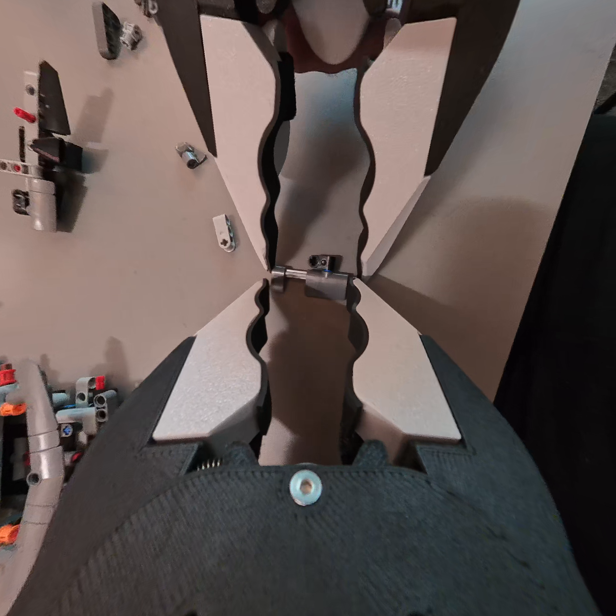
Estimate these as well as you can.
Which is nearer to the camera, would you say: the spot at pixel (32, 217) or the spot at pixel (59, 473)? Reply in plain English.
Checking the spot at pixel (32, 217) against the spot at pixel (59, 473), the one with less depth is the spot at pixel (59, 473).
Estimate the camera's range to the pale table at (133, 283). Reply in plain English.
In this image, the depth of the pale table at (133, 283) is roughly 171 millimeters.
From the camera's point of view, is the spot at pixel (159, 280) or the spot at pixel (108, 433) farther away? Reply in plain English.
Given the spot at pixel (108, 433) and the spot at pixel (159, 280), the farther one from the lens is the spot at pixel (159, 280).
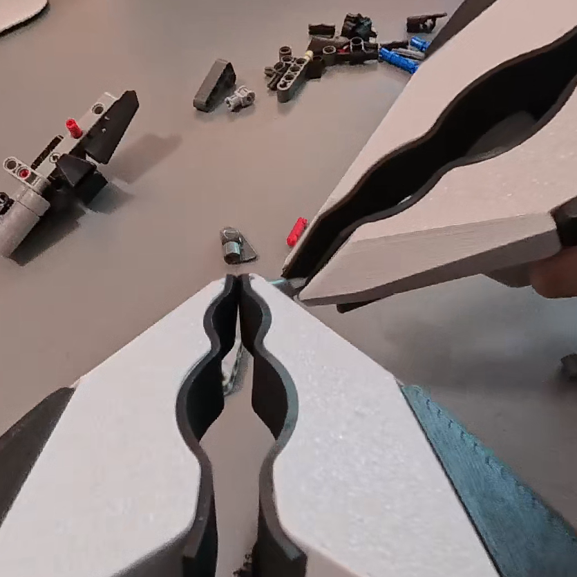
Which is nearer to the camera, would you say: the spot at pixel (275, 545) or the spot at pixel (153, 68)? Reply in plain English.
Checking the spot at pixel (275, 545) against the spot at pixel (153, 68), the one with less depth is the spot at pixel (275, 545).
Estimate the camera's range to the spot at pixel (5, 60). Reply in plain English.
In this image, the depth of the spot at pixel (5, 60) is roughly 358 millimeters.
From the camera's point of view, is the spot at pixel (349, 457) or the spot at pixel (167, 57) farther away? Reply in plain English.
Given the spot at pixel (167, 57) and the spot at pixel (349, 457), the farther one from the lens is the spot at pixel (167, 57).
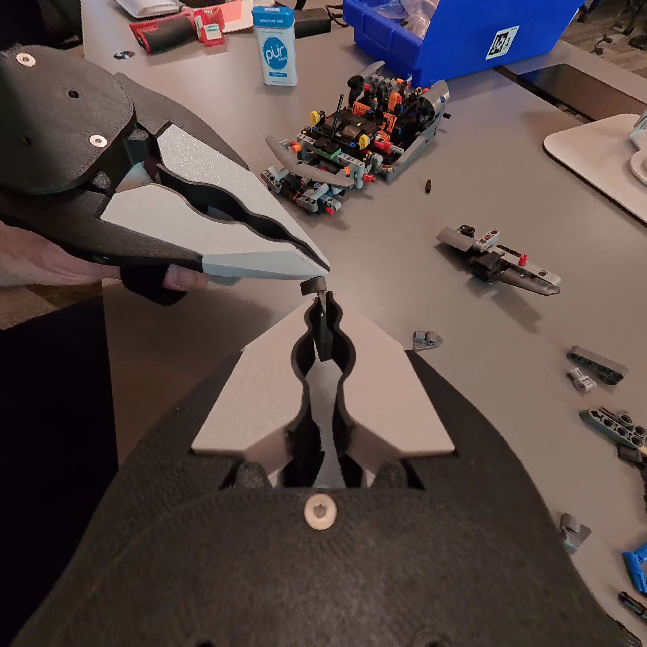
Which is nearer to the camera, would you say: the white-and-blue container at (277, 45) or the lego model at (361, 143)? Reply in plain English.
Checking the white-and-blue container at (277, 45) against the lego model at (361, 143), the one with less depth is the lego model.
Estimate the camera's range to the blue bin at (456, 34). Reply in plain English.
In this image, the depth of the blue bin at (456, 34) is roughly 349 millimeters.
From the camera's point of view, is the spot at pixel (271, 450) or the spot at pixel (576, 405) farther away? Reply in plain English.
Given the spot at pixel (576, 405) and the spot at pixel (271, 450), the farther one from the lens is the spot at pixel (576, 405).
